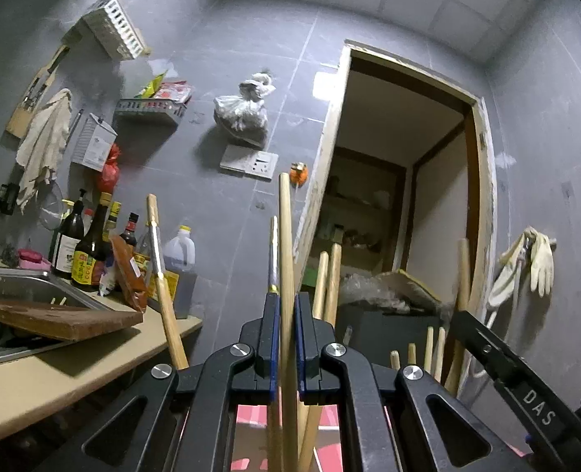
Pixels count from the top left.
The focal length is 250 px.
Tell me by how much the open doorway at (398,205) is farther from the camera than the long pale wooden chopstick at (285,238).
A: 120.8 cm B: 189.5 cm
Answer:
B
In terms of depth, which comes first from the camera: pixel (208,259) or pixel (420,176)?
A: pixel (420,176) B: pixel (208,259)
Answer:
B
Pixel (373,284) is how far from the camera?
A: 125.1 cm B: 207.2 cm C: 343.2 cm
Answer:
A
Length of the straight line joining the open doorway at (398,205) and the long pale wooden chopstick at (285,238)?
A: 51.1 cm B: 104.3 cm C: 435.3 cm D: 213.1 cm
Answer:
D
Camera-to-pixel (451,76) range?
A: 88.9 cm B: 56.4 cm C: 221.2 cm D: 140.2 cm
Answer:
A
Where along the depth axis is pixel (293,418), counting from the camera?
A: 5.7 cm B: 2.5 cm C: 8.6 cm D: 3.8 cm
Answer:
C
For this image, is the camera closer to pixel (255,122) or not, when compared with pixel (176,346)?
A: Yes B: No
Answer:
B
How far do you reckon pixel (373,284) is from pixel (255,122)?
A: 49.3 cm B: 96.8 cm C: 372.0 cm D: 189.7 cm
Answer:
B
